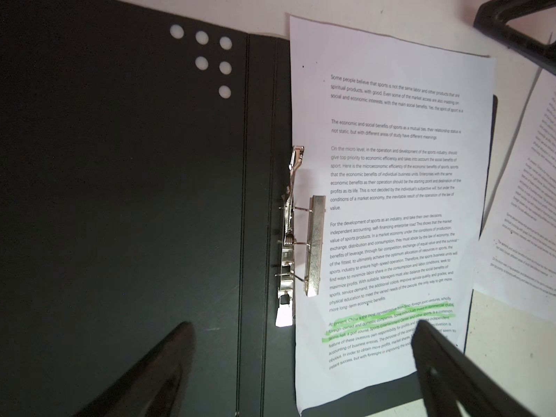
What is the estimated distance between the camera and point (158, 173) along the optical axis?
0.162 meters

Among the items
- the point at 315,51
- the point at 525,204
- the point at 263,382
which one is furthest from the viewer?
the point at 525,204

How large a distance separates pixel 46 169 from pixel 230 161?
0.103 m

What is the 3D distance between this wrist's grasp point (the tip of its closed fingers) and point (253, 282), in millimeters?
94

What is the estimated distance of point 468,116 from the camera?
0.214 m

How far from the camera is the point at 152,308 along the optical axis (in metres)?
0.171

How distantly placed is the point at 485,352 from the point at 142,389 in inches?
14.41

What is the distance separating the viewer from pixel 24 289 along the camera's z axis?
15.4 centimetres

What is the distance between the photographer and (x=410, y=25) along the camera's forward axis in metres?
0.190

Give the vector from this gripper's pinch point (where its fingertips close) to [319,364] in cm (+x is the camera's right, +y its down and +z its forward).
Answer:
(2.9, 8.0, 11.2)

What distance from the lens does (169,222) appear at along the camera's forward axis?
6.57 inches

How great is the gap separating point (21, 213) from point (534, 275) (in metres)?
0.490

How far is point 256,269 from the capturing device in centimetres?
18.4

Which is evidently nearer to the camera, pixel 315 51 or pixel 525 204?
pixel 315 51

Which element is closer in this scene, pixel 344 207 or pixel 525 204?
pixel 344 207

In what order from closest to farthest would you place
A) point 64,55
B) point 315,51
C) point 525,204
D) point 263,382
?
point 64,55
point 315,51
point 263,382
point 525,204

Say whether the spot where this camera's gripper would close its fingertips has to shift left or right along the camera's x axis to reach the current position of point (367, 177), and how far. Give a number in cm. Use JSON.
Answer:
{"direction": "right", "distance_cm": 7.0}

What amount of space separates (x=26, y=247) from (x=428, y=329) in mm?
215

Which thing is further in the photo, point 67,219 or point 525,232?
point 525,232

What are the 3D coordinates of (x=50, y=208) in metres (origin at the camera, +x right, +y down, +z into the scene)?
(-0.134, 0.000, 0.152)

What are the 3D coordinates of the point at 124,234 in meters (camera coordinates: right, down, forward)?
(-0.099, 0.016, 0.162)

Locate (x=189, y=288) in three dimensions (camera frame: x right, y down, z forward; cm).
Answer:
(-6.2, 5.3, 17.5)

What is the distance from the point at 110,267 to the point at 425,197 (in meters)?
0.259

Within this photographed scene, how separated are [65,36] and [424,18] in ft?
0.859

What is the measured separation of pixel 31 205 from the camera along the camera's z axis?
0.493ft

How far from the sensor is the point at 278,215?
0.599ft

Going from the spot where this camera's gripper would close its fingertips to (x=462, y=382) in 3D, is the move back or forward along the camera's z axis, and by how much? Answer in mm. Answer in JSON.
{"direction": "back", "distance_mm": 32}
